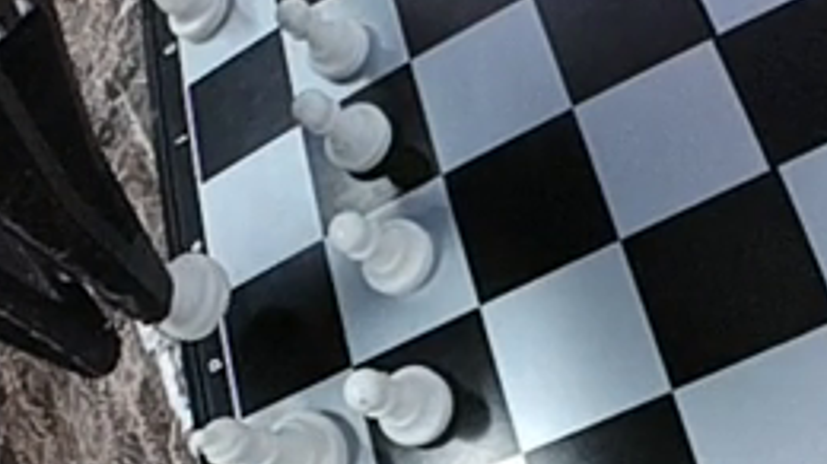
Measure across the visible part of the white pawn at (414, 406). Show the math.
Physical size ≈ 2.0 cm
Edges: (348, 406), (453, 406)
Size in pixels = 453 - 348 = 105 px
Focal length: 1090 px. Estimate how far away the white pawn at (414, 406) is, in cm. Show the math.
Depth = focal length × physical size / size in pixels = 1090 × 2.0 / 105 = 20.8 cm
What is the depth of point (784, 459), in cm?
18.3
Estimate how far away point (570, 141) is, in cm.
21.7
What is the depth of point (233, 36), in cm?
26.8
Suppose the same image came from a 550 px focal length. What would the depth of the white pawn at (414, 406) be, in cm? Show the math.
Depth = focal length × physical size / size in pixels = 550 × 2.0 / 105 = 10.5 cm
